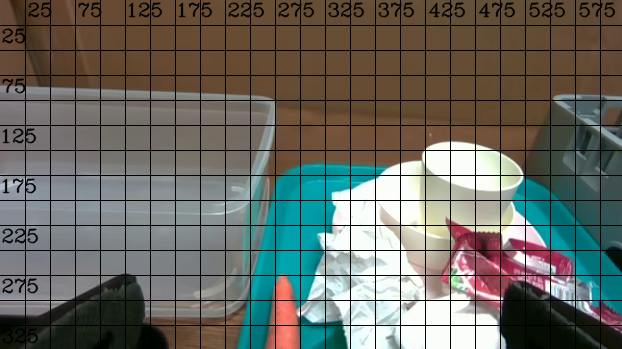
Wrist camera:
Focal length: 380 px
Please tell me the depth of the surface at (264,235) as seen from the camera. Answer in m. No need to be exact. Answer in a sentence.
The z-distance from the camera to the surface at (264,235) is 0.34 metres.
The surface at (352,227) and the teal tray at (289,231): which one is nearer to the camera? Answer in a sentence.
Measured from the camera, the closer of the surface at (352,227) and the teal tray at (289,231) is the surface at (352,227).
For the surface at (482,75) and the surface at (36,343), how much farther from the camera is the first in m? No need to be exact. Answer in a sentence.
The distance from the camera to the surface at (482,75) exceeds that to the surface at (36,343) by 0.50 metres.
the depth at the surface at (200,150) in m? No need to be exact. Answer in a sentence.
The surface at (200,150) sits 0.41 metres from the camera.
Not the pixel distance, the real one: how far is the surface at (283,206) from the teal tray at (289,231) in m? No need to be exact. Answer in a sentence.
Taking depth into account, the surface at (283,206) and the teal tray at (289,231) are 0.04 metres apart.
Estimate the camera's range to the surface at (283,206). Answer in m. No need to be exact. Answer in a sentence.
From the lens, the surface at (283,206) is about 0.39 metres away.
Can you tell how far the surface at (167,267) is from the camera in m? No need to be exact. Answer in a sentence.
From where the picture was taken, the surface at (167,267) is about 0.26 metres away.
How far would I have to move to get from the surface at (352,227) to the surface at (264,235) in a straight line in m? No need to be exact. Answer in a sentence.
The straight-line distance between the surface at (352,227) and the surface at (264,235) is 0.09 metres.
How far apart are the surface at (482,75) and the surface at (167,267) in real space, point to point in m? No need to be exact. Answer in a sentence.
distance from the surface at (482,75) to the surface at (167,267) is roughly 0.51 metres
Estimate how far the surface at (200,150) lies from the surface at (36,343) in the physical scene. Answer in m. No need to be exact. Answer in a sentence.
The distance separating the surface at (36,343) and the surface at (200,150) is roughly 0.36 metres.
